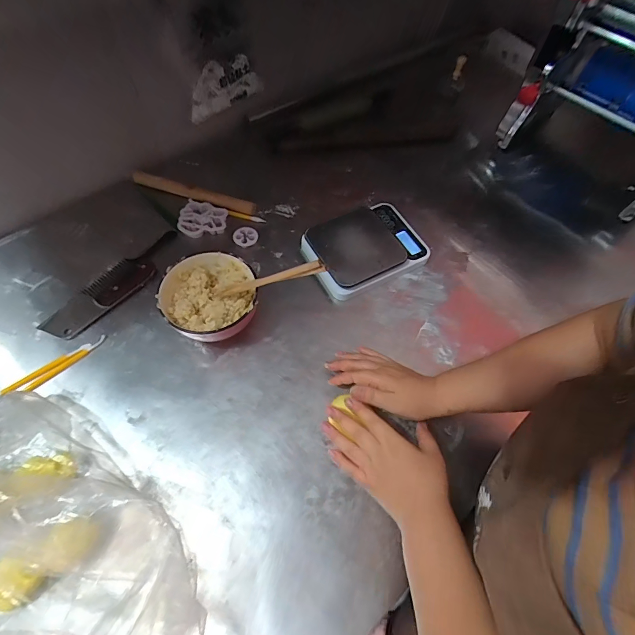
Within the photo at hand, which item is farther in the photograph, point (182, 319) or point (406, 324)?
point (406, 324)

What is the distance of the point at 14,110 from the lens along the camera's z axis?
0.563 metres

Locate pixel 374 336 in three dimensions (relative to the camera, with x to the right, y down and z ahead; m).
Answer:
(0.091, 0.031, 0.561)

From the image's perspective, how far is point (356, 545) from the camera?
0.428m

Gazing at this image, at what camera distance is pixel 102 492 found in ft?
1.181

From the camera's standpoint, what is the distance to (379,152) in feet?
2.598

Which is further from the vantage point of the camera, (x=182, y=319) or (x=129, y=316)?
(x=129, y=316)

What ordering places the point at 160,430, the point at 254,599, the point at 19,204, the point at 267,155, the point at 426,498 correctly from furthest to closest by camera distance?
1. the point at 267,155
2. the point at 19,204
3. the point at 160,430
4. the point at 254,599
5. the point at 426,498

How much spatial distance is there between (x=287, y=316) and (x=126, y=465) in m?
0.299

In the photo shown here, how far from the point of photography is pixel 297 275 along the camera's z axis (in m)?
0.423

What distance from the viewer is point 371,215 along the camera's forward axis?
25.01 inches

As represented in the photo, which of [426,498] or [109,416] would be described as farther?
[109,416]

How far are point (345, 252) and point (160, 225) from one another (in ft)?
1.128

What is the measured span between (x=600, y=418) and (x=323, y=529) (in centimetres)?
33.9

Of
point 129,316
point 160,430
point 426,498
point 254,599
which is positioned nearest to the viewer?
point 426,498

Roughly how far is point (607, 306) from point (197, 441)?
497mm

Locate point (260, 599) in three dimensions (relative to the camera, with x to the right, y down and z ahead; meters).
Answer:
(-0.065, 0.321, 0.400)

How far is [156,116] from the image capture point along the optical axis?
63.4 centimetres

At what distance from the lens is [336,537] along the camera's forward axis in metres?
0.432

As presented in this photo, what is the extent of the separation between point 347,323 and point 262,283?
0.168m

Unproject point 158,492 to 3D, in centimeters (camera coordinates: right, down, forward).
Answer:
(-20.0, 21.9, 44.2)

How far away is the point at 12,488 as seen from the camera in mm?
340

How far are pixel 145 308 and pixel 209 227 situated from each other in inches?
7.20
